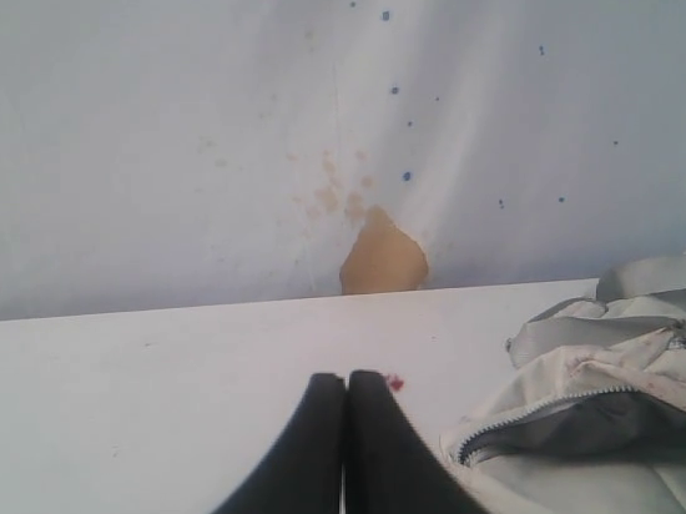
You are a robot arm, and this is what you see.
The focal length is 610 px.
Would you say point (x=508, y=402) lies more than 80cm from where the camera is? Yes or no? No.
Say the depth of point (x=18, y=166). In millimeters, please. 765mm.
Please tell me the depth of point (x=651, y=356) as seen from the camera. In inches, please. 14.6in.
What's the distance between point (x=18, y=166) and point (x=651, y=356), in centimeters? 72.7cm.
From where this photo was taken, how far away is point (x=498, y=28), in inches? 27.3in.
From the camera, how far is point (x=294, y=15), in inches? 27.3in.
